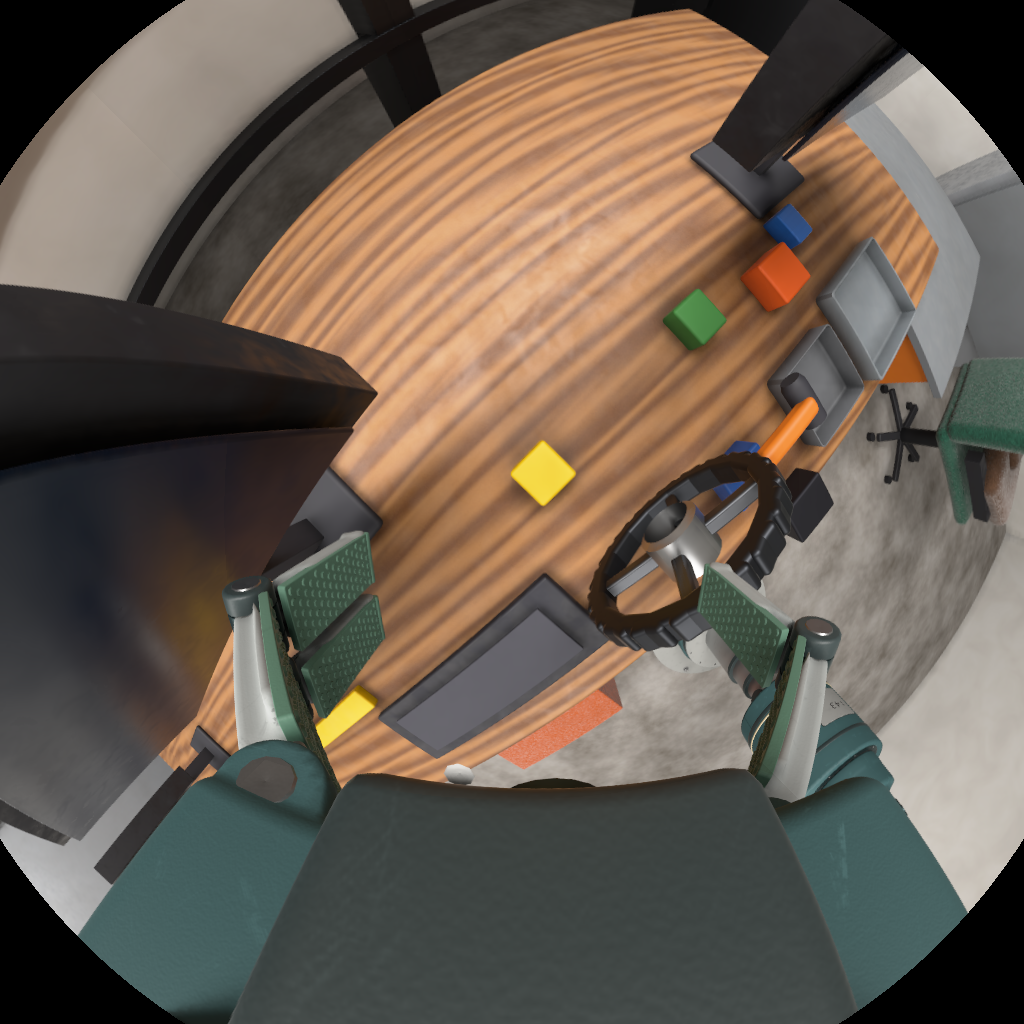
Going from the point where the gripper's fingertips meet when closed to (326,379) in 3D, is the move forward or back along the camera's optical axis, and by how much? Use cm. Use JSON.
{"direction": "forward", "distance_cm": 1.9}

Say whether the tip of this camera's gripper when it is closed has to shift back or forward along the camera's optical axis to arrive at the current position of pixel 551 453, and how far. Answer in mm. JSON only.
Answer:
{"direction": "forward", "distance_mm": 264}

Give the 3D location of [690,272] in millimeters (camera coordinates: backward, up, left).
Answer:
(-411, 350, -261)

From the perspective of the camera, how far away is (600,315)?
1.435ft

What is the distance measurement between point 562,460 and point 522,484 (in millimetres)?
57

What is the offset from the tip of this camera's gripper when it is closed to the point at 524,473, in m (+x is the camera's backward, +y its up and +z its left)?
(-0.271, 0.085, -0.002)

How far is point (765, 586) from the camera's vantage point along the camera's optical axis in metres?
1.322

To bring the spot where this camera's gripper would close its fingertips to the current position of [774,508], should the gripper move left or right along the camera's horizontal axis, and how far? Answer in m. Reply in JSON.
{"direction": "right", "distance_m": 0.193}

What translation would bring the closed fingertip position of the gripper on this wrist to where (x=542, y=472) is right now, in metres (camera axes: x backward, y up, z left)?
(-0.270, 0.086, -0.024)

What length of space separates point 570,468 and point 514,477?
0.227 ft

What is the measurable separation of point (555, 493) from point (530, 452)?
0.059m

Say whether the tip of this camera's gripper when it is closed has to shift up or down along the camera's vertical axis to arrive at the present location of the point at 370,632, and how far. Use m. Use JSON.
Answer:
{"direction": "down", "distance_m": 0.021}

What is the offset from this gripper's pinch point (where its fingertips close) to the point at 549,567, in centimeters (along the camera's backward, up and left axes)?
(-35.0, -4.1, -4.1)

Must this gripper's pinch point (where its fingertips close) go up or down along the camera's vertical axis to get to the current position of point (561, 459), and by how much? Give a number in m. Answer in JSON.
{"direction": "up", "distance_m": 0.102}

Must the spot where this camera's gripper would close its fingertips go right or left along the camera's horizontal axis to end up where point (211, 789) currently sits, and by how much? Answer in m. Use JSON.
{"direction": "left", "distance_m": 0.055}

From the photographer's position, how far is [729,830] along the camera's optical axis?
14 millimetres

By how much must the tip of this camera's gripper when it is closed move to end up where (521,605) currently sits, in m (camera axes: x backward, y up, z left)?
(-0.342, -0.095, -0.001)

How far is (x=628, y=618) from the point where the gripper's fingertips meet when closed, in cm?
16.8

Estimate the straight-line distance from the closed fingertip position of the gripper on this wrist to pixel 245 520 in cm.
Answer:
17.8

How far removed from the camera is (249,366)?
4.81 inches
